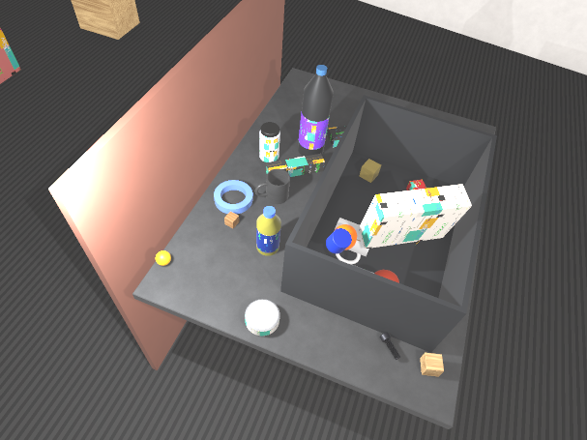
<question>From this vantage point, how far off is the cube at x=369, y=170 (cm)?</question>
<answer>133</answer>
<question>Let me know the depth of the spot at x=426, y=172. (in cm)</question>
<answer>139</answer>
<question>Is it the spot at x=286, y=431 or the can at x=262, y=317 that's closer to the camera?</question>
<answer>can at x=262, y=317</answer>
<question>What distance is there between the cube at x=369, y=170 and the can at x=262, y=317 (cm)?</question>
<answer>59</answer>
<question>Depth order question: does the bottle at x=315, y=113 come after the box at x=413, y=215 going away from the camera? Yes or no?</question>
<answer>Yes</answer>
<question>What is the true 3D distance from the spot at x=331, y=202 to the box at x=413, y=215 (cm)?</question>
<answer>40</answer>
<question>What's the depth to the spot at x=376, y=202 (cm)?</question>
<answer>94</answer>
<question>In terms of depth, which comes first from the camera: the spot at x=348, y=216 or the spot at x=119, y=207?</question>
<answer>spot at x=119, y=207</answer>
